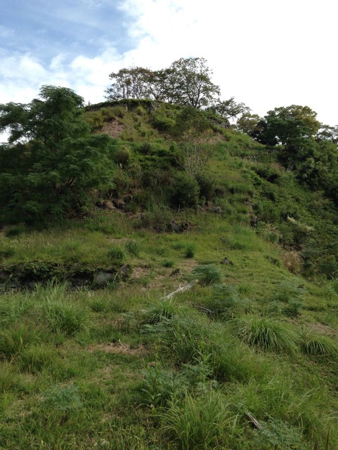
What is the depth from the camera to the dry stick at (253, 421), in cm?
260.5
